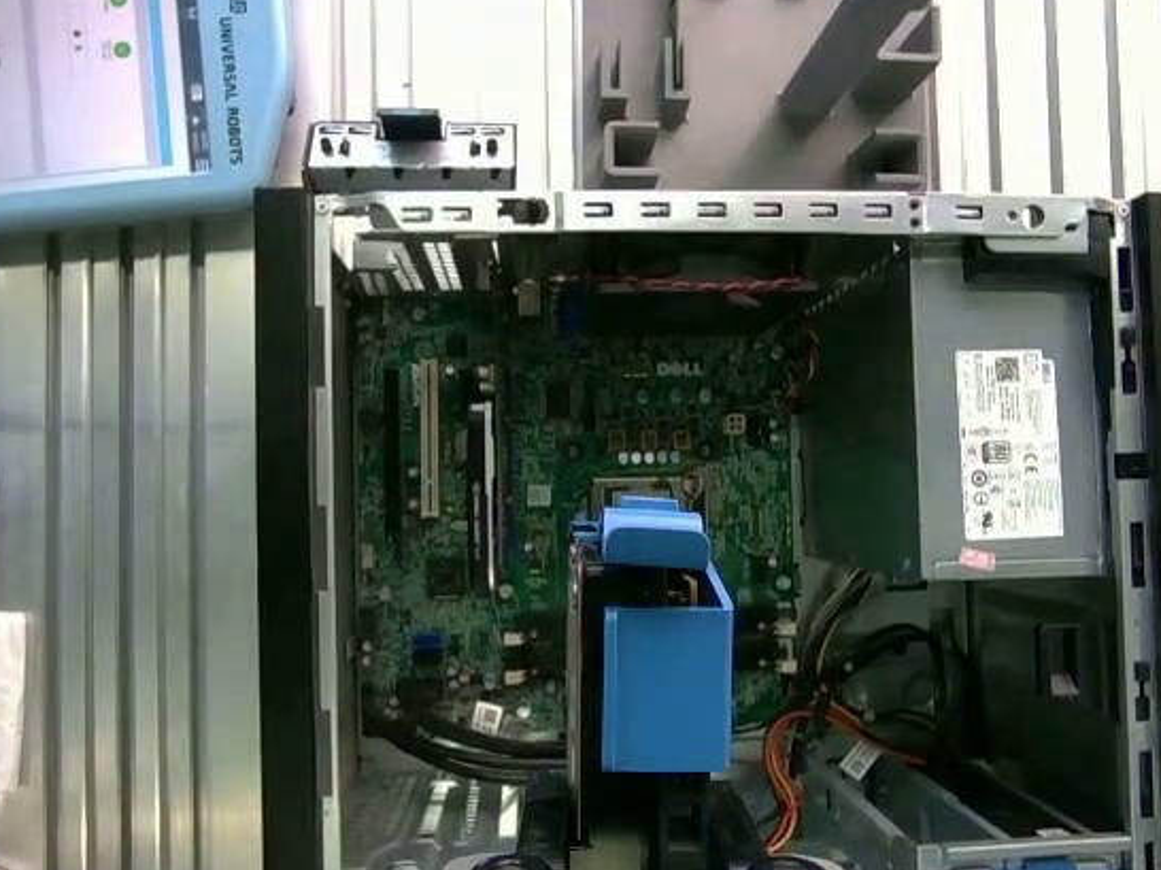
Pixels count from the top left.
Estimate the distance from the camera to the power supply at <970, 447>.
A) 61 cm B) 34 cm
B
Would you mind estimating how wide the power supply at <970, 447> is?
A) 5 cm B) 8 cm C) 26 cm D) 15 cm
D
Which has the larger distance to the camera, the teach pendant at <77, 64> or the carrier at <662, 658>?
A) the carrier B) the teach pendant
B
